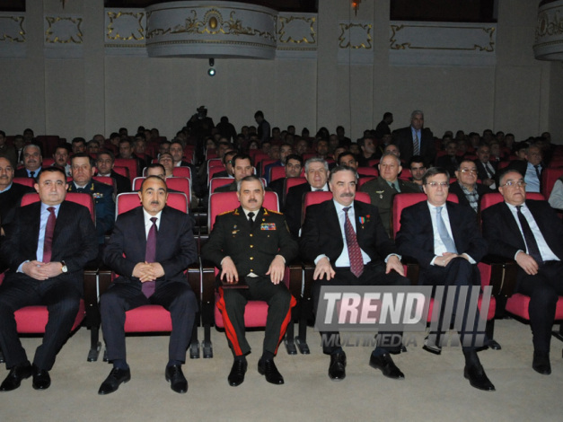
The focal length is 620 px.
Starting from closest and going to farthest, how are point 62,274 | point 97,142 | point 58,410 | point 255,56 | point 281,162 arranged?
1. point 58,410
2. point 62,274
3. point 281,162
4. point 97,142
5. point 255,56

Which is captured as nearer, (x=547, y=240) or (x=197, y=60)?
(x=547, y=240)

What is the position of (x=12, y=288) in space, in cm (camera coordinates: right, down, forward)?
(-141, 41, 326)

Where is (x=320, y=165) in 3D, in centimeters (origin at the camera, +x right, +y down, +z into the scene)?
(29, -34, 462)

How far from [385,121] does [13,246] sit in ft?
31.1

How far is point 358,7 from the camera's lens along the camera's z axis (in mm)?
13593

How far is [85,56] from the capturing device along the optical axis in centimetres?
1332

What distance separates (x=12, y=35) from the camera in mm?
13129

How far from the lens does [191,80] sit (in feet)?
46.6

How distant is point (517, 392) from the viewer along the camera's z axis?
10.3 feet

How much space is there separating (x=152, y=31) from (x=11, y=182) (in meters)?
8.76

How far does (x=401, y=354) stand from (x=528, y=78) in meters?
12.4

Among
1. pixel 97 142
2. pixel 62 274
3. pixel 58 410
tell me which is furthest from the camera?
pixel 97 142

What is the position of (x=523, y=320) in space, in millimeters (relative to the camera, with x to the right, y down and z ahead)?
(1361, 615, 3507)

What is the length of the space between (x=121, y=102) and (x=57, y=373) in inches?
449

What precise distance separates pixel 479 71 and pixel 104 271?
41.6 feet

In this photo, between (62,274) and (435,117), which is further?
(435,117)

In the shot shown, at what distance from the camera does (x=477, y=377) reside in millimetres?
3218

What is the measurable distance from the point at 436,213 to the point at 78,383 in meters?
2.24

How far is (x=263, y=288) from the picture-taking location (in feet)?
11.2

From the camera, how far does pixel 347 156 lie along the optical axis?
5242 mm

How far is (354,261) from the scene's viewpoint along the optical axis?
3.62 metres

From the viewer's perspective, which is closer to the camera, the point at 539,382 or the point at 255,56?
the point at 539,382
